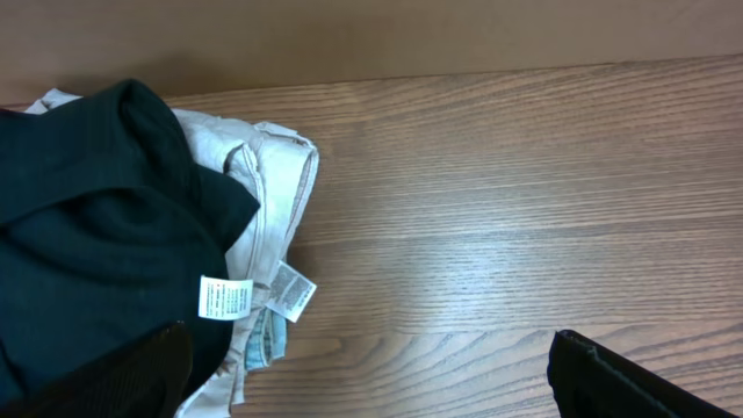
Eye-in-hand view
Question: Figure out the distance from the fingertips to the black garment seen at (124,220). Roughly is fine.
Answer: 0.20 m

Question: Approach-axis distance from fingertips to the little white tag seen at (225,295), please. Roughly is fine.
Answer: 0.12 m

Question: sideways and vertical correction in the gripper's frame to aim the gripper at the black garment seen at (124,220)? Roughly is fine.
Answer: Left: 0.15 m, down: 0.03 m

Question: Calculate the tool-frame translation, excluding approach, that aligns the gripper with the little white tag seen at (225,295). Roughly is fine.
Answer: Left: 0.09 m, down: 0.08 m

